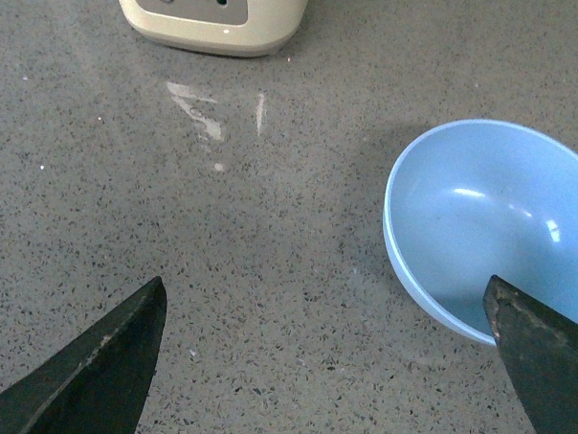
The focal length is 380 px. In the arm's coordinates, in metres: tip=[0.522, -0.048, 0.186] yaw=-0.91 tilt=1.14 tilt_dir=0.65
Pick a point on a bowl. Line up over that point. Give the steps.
Bowl: at (489, 198)
Where the gripper would land: (288, 386)
Offset right in the image ≈ 0.131 m
Offset up in the image ≈ 0.112 m
Image right, in the arm's axes = (cos(yaw), sin(yaw)) = (cos(-0.91), sin(-0.91)) = (0.614, -0.790)
Image up, in the arm's axes = (-sin(yaw), cos(yaw)) = (0.790, 0.614)
Move = offset right × image right + offset up × image up = 0.131 × (0.614, -0.790) + 0.112 × (0.790, 0.614) = (0.169, -0.035) m
Goal = tip + move = (0.522, -0.048) + (0.169, -0.035) = (0.691, -0.083) m
Length of the move = √(0.169² + (-0.035)²) = 0.173 m
Lined up to begin with (within 0.02 m)? 0.173 ≥ 0.02, so no
